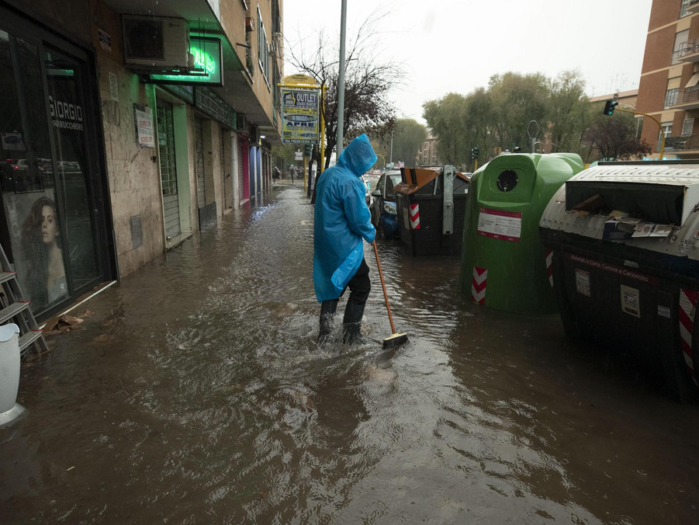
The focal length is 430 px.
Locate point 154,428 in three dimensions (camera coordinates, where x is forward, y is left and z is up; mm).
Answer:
(2725, 1197, -1022)

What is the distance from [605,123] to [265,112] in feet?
114

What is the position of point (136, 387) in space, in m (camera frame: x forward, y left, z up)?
(3.23, 1.55, -0.91)

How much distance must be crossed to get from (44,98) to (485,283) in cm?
506

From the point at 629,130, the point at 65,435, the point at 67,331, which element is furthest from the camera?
the point at 629,130

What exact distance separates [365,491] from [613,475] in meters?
1.40

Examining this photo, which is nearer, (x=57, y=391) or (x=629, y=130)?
(x=57, y=391)

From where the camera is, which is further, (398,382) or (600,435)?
(398,382)

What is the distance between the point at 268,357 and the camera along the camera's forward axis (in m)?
3.81

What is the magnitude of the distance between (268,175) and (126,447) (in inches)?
1355

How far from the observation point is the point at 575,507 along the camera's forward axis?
7.01 feet

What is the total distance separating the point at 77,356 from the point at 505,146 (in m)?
50.9

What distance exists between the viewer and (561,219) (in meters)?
3.75

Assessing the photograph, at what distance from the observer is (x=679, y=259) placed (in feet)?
8.70

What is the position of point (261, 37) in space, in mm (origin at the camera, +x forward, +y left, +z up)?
(14017, 2787, 7190)

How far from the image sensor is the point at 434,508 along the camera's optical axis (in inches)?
83.7

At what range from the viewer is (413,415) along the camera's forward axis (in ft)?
9.69

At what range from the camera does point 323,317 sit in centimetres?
416

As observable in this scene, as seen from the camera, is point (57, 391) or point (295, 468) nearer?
point (295, 468)

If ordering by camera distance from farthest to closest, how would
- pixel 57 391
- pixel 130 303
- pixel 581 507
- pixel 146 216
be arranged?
pixel 146 216 > pixel 130 303 > pixel 57 391 > pixel 581 507

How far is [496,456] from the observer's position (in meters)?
2.53

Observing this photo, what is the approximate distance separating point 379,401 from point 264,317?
6.91 feet

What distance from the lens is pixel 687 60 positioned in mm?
29252
